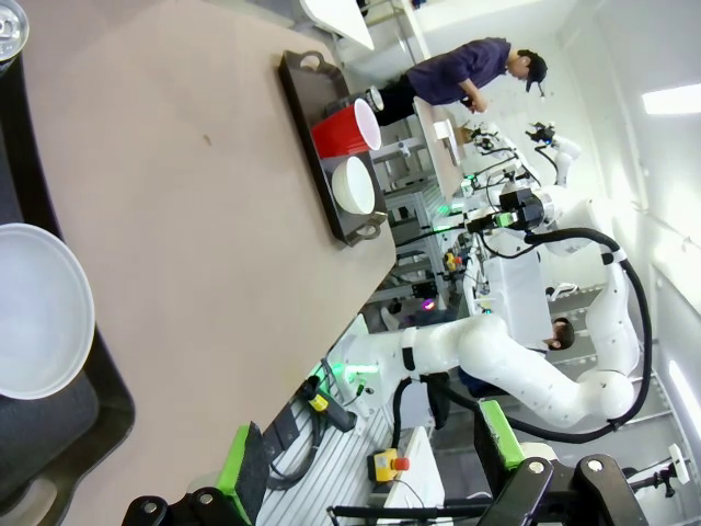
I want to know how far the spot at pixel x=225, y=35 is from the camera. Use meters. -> 0.581 metres, roughly.
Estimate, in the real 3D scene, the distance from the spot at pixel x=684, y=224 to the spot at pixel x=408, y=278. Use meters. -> Roughly 2.474 metres in a straight line.
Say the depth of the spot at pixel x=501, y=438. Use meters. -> The depth is 0.098 metres.
